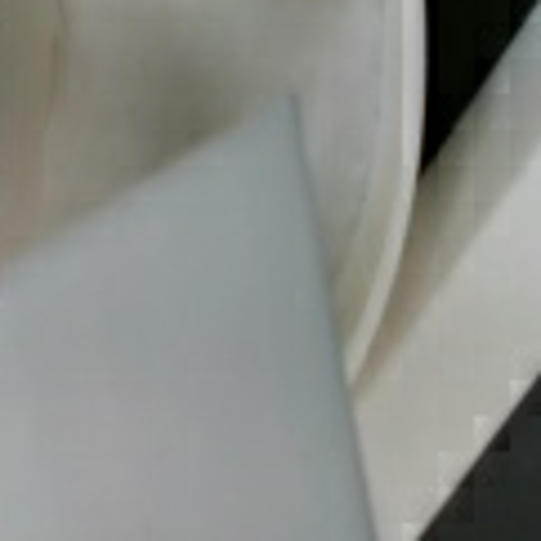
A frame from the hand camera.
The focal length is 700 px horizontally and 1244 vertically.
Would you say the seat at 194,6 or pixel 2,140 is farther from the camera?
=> the seat at 194,6
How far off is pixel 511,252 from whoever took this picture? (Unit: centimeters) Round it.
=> 13 cm
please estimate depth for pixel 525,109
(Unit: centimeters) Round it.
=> 14 cm
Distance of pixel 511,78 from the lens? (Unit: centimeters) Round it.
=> 15 cm
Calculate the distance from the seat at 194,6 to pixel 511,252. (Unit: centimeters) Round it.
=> 7 cm
